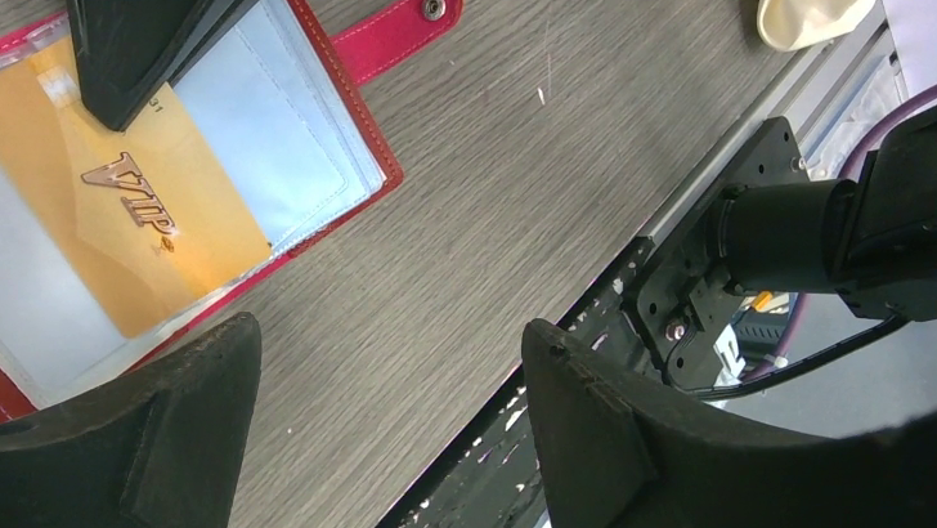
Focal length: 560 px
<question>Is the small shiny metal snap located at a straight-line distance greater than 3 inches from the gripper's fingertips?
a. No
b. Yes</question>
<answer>b</answer>
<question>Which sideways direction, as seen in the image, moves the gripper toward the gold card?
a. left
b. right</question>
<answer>a</answer>
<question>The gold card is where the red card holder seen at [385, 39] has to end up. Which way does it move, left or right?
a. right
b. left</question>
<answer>b</answer>
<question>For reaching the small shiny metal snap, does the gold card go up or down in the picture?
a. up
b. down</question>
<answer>a</answer>
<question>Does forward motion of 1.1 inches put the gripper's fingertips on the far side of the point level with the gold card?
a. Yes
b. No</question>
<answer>b</answer>
